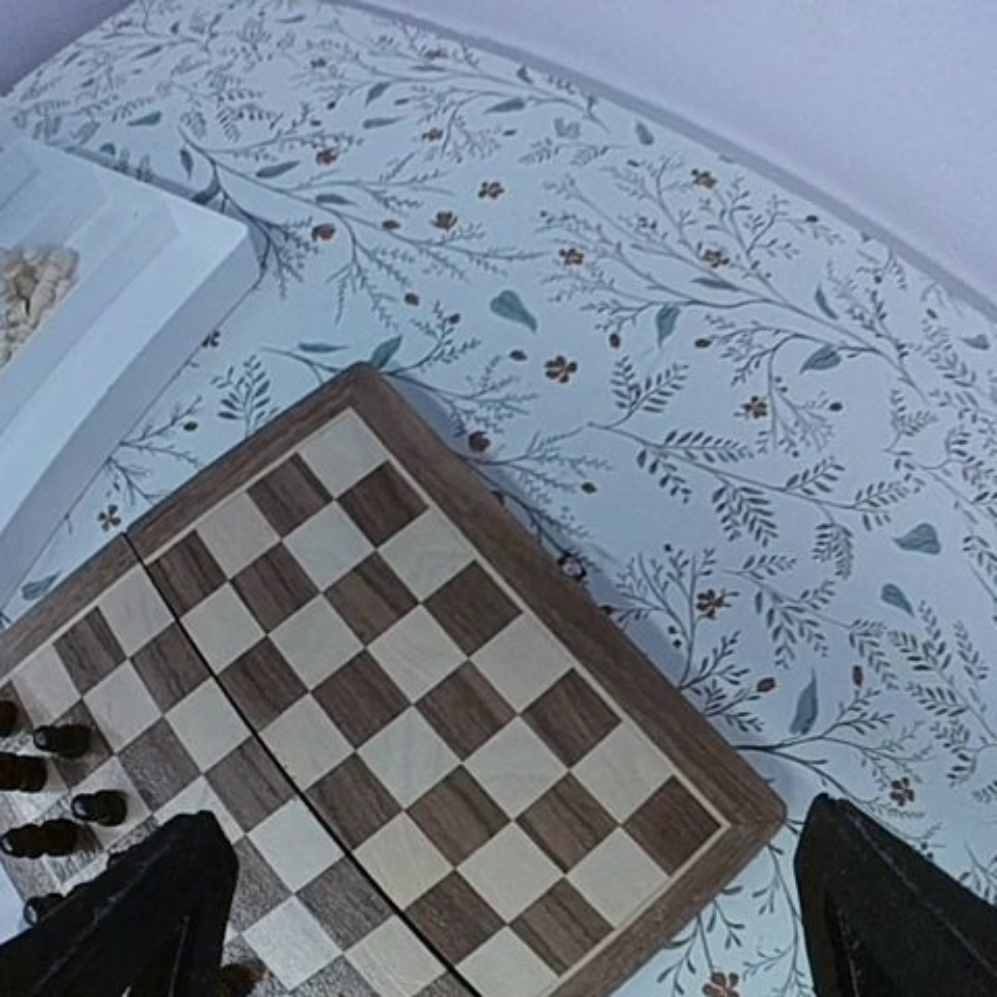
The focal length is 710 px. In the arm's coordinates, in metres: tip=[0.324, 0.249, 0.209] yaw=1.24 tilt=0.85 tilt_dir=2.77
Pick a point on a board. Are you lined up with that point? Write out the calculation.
Board: pixel (491, 757)
Spot straight below the gripper: (494, 812)
Gap right in the picture ≈ -0.001 m
Gap up in the picture ≈ 0.022 m
Picture right, in the arm's axes = (cos(yaw), sin(yaw)) = (cos(1.24), sin(1.24)) = (0.325, 0.946)
Picture up, in the arm's axes = (-sin(yaw), cos(yaw)) = (-0.946, 0.325)
Move = gap right × picture right + gap up × picture up = -0.001 × (0.325, 0.946) + 0.022 × (-0.946, 0.325) = (-0.021, 0.006) m
New position = tip + move = (0.324, 0.249) + (-0.021, 0.006) = (0.303, 0.255) m
Distance to move = √((-0.021)² + 0.006²) = 0.022 m
Lined up (within 0.02 m)? 0.022 ≥ 0.02, so no
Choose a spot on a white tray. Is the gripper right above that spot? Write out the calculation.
White tray: pixel (169, 264)
Spot straight below the gripper: (494, 812)
Gap right in the picture ≈ -0.195 m
Gap up in the picture ≈ 0.300 m
Picture right, in the arm's axes = (cos(yaw), sin(yaw)) = (cos(1.24), sin(1.24)) = (0.325, 0.946)
Picture up, in the arm's axes = (-sin(yaw), cos(yaw)) = (-0.946, 0.325)
Move = gap right × picture right + gap up × picture up = -0.195 × (0.325, 0.946) + 0.300 × (-0.946, 0.325) = (-0.347, -0.087) m
New position = tip + move = (0.324, 0.249) + (-0.347, -0.087) = (-0.023, 0.162) m
Distance to move = √((-0.347)² + (-0.087)²) = 0.358 m
Lined up (within 0.02 m)? 0.358 ≥ 0.02, so no
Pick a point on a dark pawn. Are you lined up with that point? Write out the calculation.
Dark pawn: pixel (11, 773)
Spot straight below the gripper: (494, 812)
Gap right in the picture ≈ -0.198 m
Gap up in the picture ≈ 0.001 m
Picture right, in the arm's axes = (cos(yaw), sin(yaw)) = (cos(1.24), sin(1.24)) = (0.325, 0.946)
Picture up, in the arm's axes = (-sin(yaw), cos(yaw)) = (-0.946, 0.325)
Move = gap right × picture right + gap up × picture up = -0.198 × (0.325, 0.946) + 0.001 × (-0.946, 0.325) = (-0.065, -0.187) m
New position = tip + move = (0.324, 0.249) + (-0.065, -0.187) = (0.259, 0.062) m
Distance to move = √((-0.065)² + (-0.187)²) = 0.198 m
Lined up (within 0.02 m)? 0.198 ≥ 0.02, so no
